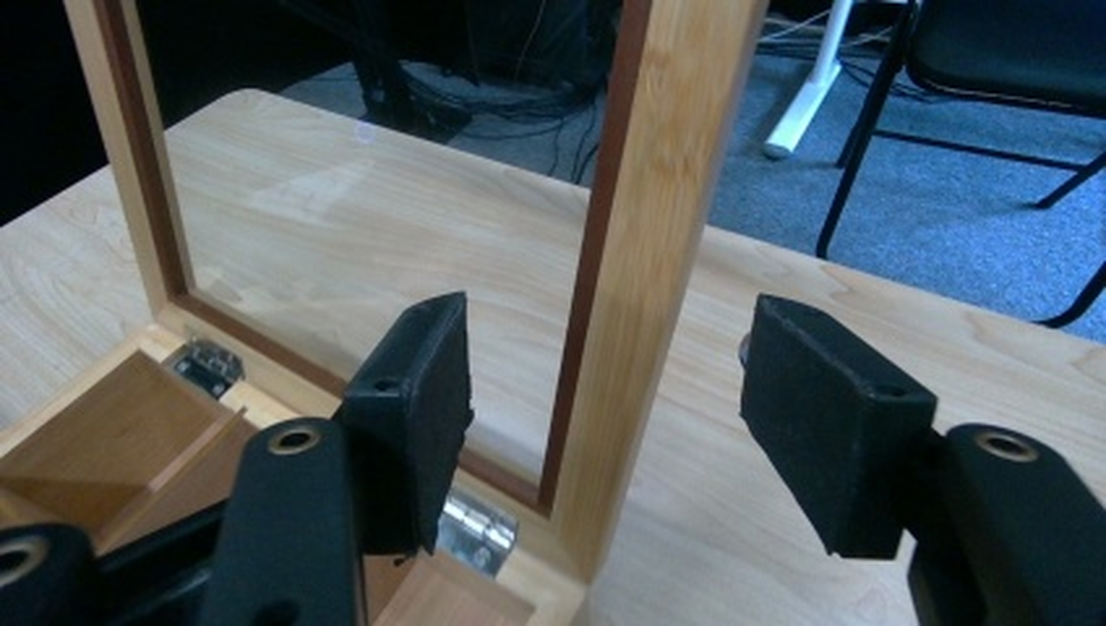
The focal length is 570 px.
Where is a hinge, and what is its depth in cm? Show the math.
Pixel: (476, 536)
Edge pixels: (461, 559), (489, 506)
Apparent size = sqrt((489 - 461)^2 + (559 - 506)^2) = 60 px
True size: about 1.9 cm
Depth = focal length * true size / apparent size = 570 * 1.9 / 60 = 18.1 cm
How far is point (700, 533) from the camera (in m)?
0.253
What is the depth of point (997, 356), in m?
0.302
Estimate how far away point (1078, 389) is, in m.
0.286
